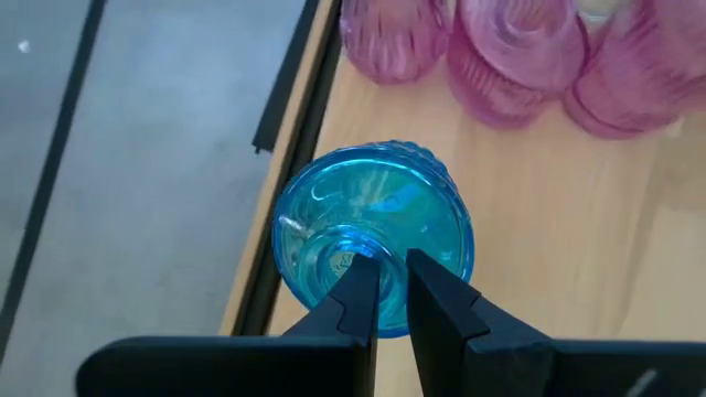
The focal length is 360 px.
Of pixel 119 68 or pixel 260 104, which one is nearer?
pixel 260 104

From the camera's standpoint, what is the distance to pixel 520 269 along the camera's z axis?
0.211 metres

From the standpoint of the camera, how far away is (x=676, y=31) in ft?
0.440

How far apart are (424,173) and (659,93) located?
0.130 m

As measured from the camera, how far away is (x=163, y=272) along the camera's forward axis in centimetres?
120.3

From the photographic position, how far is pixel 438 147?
223mm

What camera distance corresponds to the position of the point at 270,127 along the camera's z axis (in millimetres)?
648

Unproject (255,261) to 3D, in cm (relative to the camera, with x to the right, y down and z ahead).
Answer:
(-7.5, 4.5, 26.6)

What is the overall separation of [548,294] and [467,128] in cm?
11.0

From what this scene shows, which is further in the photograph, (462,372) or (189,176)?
(189,176)

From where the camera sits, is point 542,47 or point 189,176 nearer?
point 542,47

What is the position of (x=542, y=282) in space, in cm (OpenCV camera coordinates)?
(10.9, 4.7, 20.9)

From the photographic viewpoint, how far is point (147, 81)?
124.1 cm

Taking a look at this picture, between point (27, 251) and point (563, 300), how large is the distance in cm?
171.8

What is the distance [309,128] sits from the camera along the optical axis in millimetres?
260

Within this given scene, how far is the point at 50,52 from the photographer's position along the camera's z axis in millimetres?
1309

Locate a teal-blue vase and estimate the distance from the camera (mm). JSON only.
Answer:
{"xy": [375, 237], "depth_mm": 106}

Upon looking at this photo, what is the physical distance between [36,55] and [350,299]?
1.809 meters
